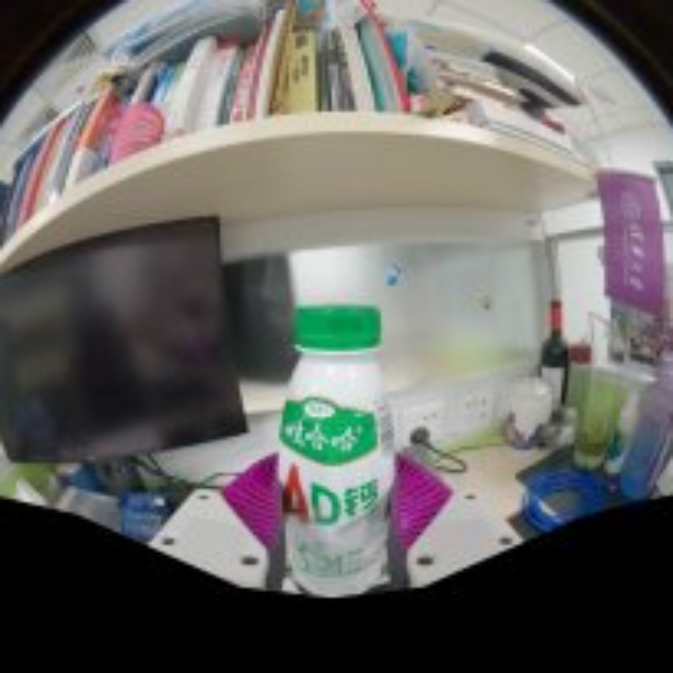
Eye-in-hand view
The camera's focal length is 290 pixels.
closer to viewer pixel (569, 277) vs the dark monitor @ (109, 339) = dark monitor @ (109, 339)
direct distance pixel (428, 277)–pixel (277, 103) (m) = 0.38
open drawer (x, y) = Open drawer not found.
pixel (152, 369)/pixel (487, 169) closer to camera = pixel (487, 169)
